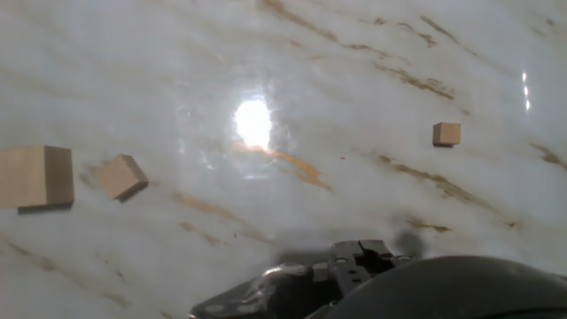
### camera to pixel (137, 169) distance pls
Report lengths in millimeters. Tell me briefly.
About 380 millimeters.

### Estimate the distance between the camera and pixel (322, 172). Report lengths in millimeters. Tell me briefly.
Maybe 402 millimeters.

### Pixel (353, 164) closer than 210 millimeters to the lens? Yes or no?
no

